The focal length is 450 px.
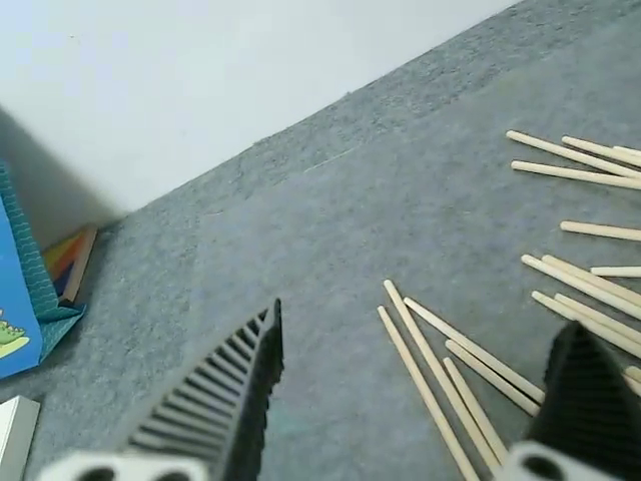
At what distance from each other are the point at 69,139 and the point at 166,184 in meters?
0.108

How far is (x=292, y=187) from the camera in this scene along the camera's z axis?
42.9 cm

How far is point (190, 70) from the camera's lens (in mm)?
448

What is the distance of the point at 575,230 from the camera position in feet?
0.879

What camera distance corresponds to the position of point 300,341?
12.31 inches

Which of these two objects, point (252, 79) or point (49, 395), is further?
point (252, 79)

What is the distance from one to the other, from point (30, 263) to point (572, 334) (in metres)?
0.462

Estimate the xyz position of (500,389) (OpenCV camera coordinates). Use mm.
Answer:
(93, 76, 232)

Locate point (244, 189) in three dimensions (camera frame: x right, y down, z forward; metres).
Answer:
(-0.076, -0.053, 0.466)

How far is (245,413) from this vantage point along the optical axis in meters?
0.089

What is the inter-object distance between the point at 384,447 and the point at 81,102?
42.6 cm

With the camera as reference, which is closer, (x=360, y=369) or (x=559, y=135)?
(x=360, y=369)

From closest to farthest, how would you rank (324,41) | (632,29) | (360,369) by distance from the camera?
(360,369), (632,29), (324,41)

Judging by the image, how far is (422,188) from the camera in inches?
13.74

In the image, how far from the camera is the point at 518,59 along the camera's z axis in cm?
39.0

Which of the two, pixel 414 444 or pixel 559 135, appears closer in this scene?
pixel 414 444

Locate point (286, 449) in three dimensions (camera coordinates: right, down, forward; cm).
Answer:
(-1.9, 12.3, 26.8)

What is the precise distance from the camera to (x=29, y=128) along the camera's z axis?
46.7cm

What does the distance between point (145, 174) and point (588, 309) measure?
1.505 ft

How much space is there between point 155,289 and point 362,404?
25.0 cm

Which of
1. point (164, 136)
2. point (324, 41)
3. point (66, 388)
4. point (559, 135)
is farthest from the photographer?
point (164, 136)

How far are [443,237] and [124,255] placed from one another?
35.3cm

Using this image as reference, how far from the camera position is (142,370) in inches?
14.52
